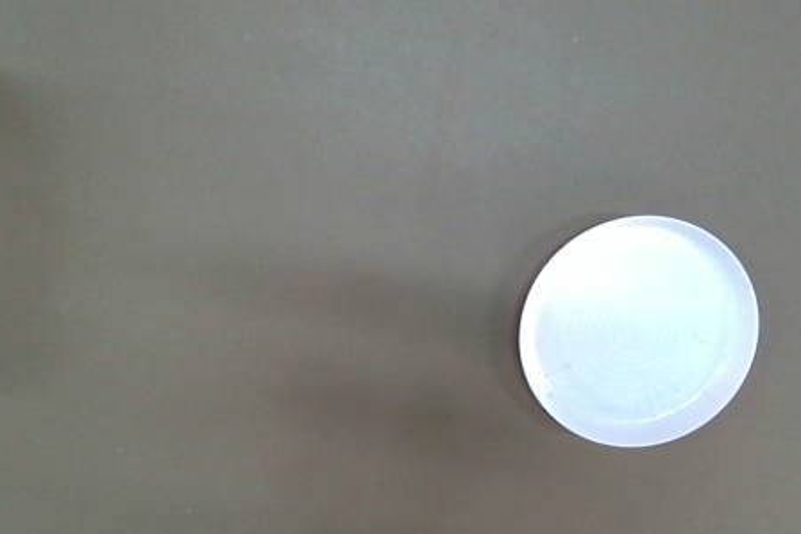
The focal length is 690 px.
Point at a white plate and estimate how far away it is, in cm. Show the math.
Location: (640, 311)
Edge pixels: (521, 331), (757, 331)
Apparent size = 757 - 521 = 236 px
True size ~ 18.6 cm
Distance = focal length * true size / apparent size = 690 * 18.6 / 236 = 54.4 cm
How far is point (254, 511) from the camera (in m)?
0.593
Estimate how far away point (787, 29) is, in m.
0.497
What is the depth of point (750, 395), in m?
0.562
